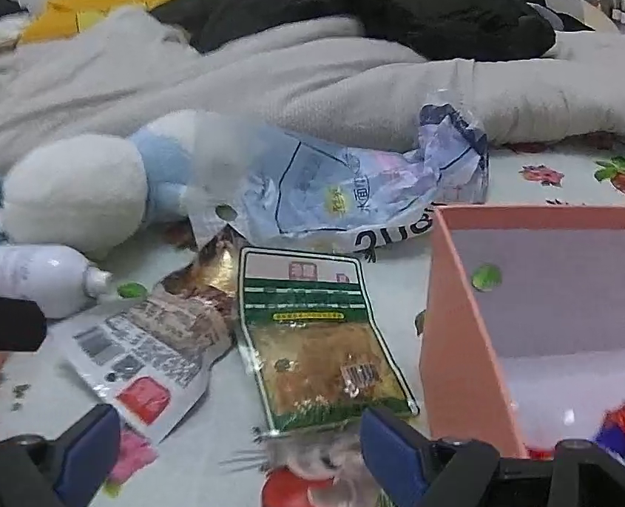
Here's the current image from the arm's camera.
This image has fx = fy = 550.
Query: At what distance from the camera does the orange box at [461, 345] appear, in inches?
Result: 9.6 in
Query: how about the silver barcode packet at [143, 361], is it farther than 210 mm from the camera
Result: yes
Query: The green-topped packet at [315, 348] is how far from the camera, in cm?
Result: 35.4 cm
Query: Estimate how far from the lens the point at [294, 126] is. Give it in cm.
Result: 59.0 cm
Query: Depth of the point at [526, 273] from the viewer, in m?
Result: 0.328 m
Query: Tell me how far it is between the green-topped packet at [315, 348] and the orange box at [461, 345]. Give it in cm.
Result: 13.0 cm
